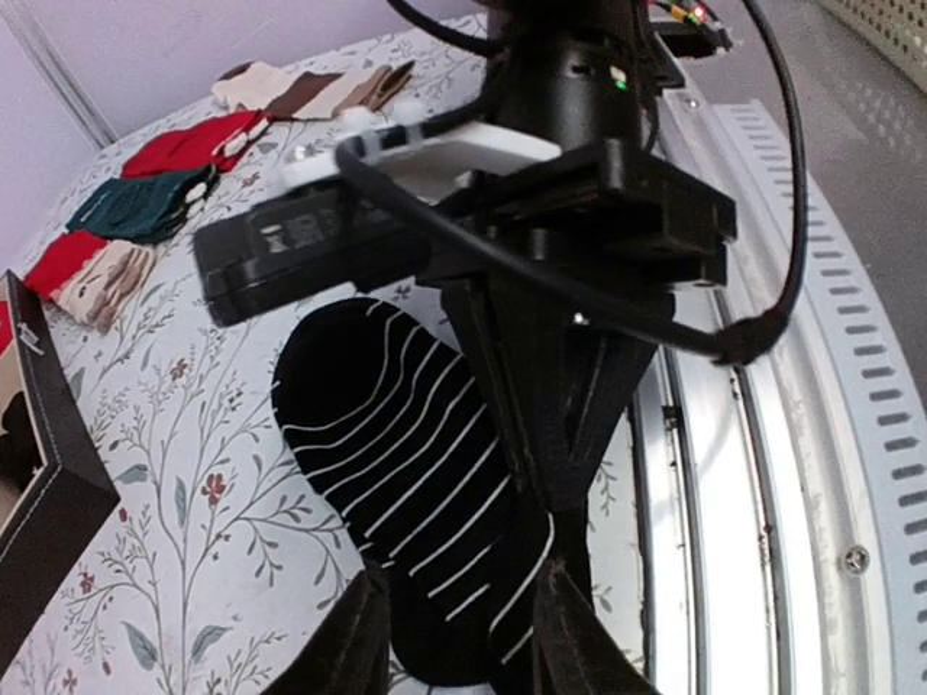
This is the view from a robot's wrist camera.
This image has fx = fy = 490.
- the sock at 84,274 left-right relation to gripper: left
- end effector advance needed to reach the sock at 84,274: 0.260 m
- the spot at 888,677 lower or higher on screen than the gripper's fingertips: lower
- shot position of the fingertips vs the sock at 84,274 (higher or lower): lower
